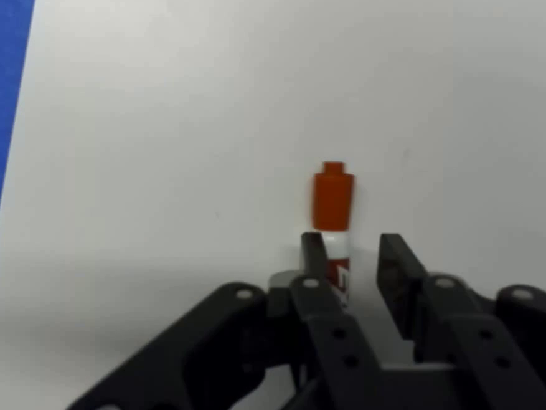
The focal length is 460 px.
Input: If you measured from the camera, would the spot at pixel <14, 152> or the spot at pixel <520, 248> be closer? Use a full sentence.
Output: When the spot at pixel <14, 152> and the spot at pixel <520, 248> are compared by distance to the camera, the closer is the spot at pixel <14, 152>.
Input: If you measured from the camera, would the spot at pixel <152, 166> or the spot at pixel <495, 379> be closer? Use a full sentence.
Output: When the spot at pixel <152, 166> and the spot at pixel <495, 379> are compared by distance to the camera, the closer is the spot at pixel <495, 379>.
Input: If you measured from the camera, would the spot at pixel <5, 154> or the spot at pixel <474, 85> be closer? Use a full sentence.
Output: When the spot at pixel <5, 154> and the spot at pixel <474, 85> are compared by distance to the camera, the closer is the spot at pixel <5, 154>.
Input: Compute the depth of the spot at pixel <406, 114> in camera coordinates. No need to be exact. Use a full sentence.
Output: Looking through the camera, the spot at pixel <406, 114> is about 0.20 metres away.
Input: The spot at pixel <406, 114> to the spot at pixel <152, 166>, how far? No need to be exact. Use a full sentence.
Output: The segment joining the spot at pixel <406, 114> and the spot at pixel <152, 166> has a length of 0.11 metres.
